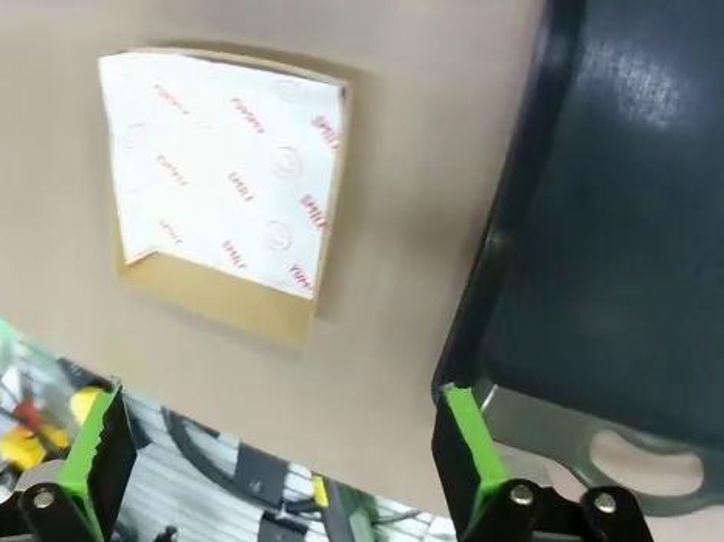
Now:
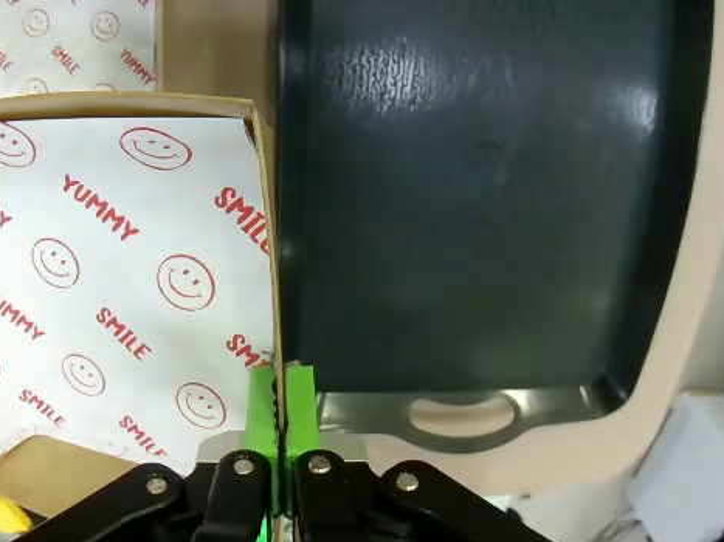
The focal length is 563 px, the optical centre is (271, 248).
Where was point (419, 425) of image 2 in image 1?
[596, 461]
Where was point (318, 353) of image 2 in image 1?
[512, 333]
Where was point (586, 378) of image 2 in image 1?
out of view
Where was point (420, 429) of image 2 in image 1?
[597, 467]
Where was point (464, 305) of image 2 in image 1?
[701, 326]
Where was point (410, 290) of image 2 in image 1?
[648, 284]
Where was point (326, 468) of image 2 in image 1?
on the gripper
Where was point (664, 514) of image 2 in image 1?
out of view
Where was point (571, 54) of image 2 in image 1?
out of view
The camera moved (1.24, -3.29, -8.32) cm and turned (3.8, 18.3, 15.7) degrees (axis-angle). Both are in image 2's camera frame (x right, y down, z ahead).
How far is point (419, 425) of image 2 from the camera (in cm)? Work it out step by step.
Match in image 1: (596, 461)
Lens distortion: too large to triangulate
Estimated depth ≈ 39.5 cm
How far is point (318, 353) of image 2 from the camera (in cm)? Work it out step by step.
Match in image 1: (512, 333)
Lens distortion: too large to triangulate
Estimated depth ≈ 38.5 cm
